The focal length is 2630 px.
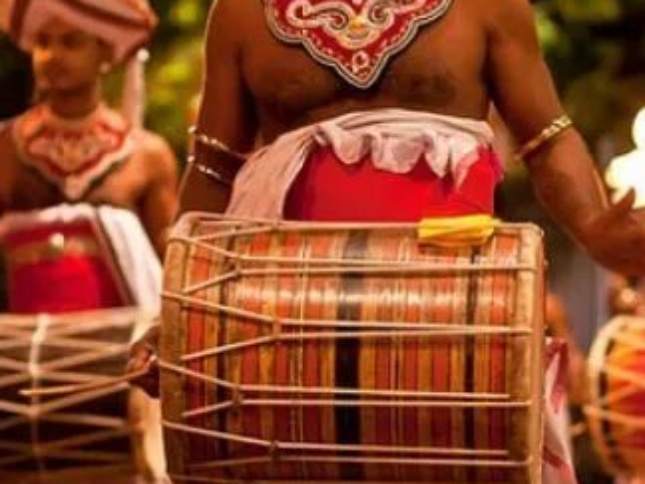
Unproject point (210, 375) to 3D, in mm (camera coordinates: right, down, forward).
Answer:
(-218, 259, 5106)

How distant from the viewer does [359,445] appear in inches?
197

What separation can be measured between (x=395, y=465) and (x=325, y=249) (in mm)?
438

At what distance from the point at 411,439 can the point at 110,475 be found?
2.94 m

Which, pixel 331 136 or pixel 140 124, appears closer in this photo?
pixel 331 136

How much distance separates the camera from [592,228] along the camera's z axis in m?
5.39

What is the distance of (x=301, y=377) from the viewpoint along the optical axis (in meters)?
5.03

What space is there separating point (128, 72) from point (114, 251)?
3.10ft

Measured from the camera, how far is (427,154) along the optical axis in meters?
5.45

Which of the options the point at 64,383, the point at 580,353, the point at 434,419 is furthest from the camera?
the point at 580,353

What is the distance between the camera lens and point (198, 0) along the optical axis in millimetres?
16394

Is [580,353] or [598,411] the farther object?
[580,353]

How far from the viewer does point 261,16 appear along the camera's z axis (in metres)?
5.67

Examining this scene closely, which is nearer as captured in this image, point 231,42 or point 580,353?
point 231,42

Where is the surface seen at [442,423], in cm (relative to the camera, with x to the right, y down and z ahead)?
(23, 34, 496)

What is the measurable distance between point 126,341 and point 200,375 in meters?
2.56

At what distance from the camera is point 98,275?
8244 mm

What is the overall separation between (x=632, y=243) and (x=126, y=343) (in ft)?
8.65

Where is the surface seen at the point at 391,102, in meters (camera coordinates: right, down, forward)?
(0.15, -0.29, 5.55)

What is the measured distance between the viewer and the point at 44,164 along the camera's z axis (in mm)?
8302

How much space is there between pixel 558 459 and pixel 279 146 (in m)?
0.91

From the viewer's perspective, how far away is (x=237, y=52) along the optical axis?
18.8 ft

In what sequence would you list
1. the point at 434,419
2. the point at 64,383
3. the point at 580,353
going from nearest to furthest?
the point at 434,419 → the point at 64,383 → the point at 580,353
